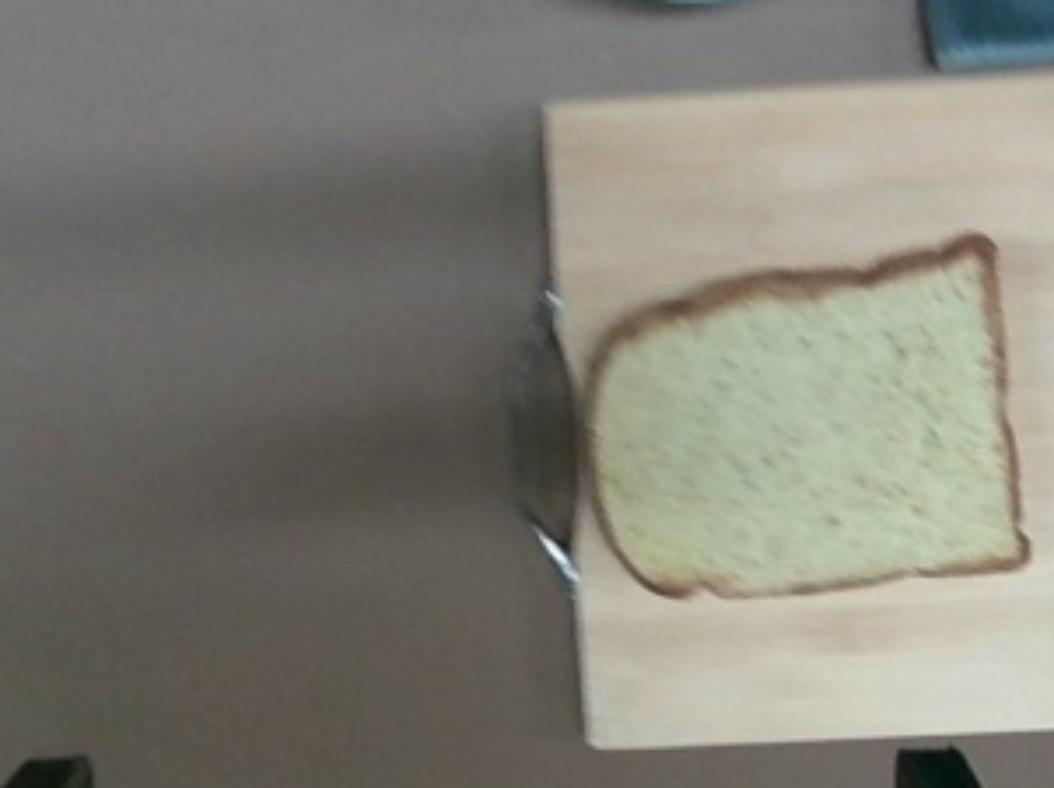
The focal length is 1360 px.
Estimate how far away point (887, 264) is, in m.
0.456
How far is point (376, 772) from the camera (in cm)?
51.2
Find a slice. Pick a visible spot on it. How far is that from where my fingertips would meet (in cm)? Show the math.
Where the fingertips would meet: pixel (500, 772), depth ≈ 16.4 cm
Slice: pixel (796, 429), depth ≈ 45.7 cm
Ahead = object depth - fingertip depth = 45.7 - 16.4 = 29.3 cm
Right of the fingertips ≈ 8.0 cm
Down from the fingertips ≈ -0.9 cm
Total distance = √(ahead² + right² + down²) = √(29.3² + 8.0² + (-0.9)²) = 30.4 cm
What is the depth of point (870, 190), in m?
0.457
